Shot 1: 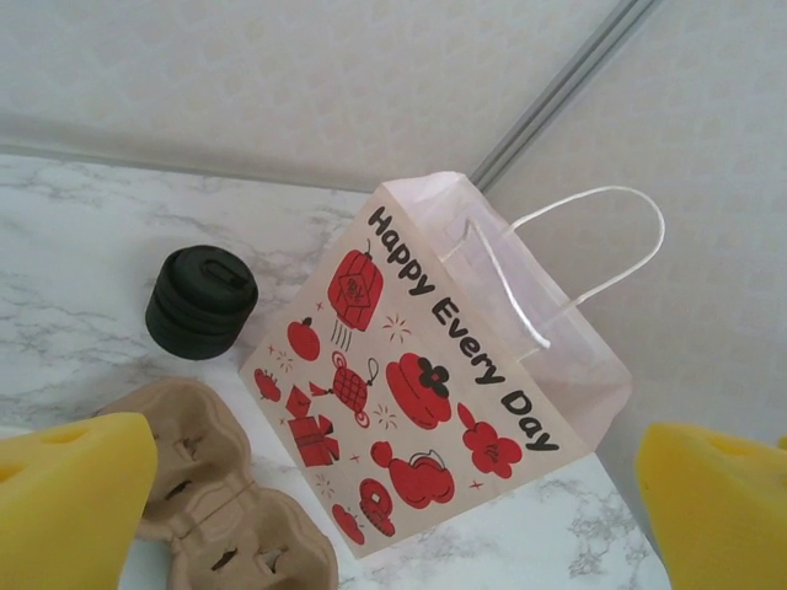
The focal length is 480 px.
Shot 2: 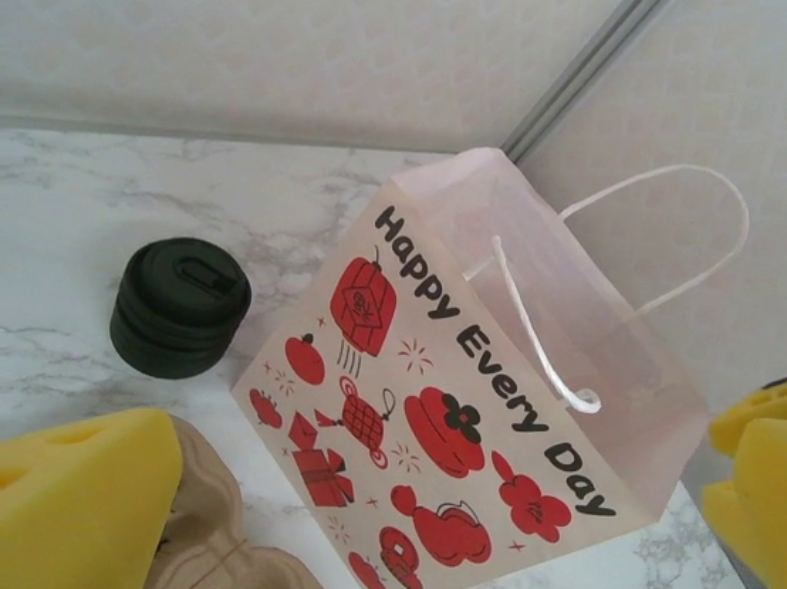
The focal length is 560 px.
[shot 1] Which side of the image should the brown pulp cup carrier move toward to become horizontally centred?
right
